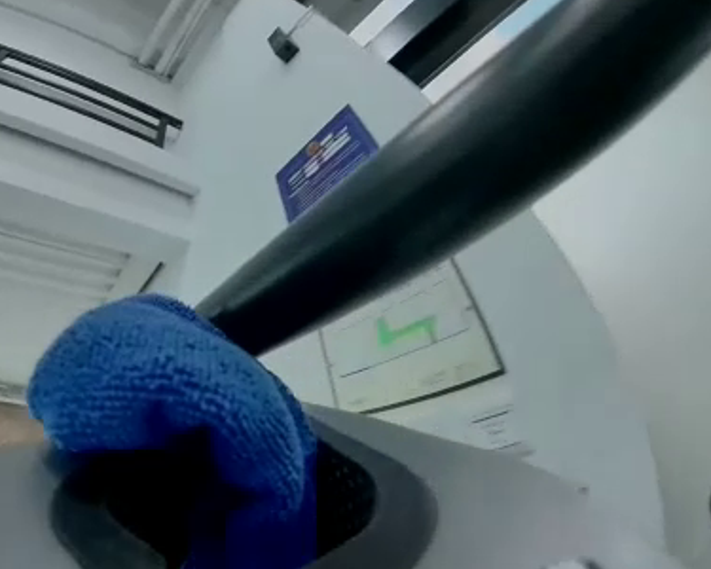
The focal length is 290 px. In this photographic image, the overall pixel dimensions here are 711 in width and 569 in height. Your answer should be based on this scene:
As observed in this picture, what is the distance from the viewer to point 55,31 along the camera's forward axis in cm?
108.4

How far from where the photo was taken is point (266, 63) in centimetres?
103.4

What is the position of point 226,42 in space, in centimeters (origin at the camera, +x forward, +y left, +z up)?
(155.4, 81.7, 180.8)

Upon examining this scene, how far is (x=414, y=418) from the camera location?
0.452 m

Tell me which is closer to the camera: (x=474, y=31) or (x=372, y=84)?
(x=372, y=84)

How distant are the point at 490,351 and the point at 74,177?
4.727ft

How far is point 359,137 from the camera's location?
2.078ft

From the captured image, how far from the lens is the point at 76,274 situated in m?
1.310

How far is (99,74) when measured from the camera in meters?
1.399

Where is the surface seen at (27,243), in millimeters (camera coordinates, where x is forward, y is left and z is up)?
(936, 1856, 216)

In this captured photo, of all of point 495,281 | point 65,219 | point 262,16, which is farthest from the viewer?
point 262,16

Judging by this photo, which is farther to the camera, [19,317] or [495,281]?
[19,317]

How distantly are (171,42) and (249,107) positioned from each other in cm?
207.5

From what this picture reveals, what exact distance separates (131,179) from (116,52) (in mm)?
2330

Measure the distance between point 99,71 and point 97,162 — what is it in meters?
1.741

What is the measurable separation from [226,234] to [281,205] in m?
0.296

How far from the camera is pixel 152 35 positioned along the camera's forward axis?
165.0 cm

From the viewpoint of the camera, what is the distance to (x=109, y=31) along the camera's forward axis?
1.468 meters

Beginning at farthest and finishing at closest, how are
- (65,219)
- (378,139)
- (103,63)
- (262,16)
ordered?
(103,63) > (262,16) > (65,219) > (378,139)

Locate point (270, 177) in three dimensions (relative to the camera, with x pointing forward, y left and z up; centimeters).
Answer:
(81.8, 24.9, 33.3)

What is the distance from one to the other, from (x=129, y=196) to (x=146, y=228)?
179mm

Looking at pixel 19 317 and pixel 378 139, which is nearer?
pixel 378 139

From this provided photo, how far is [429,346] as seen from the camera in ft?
1.531
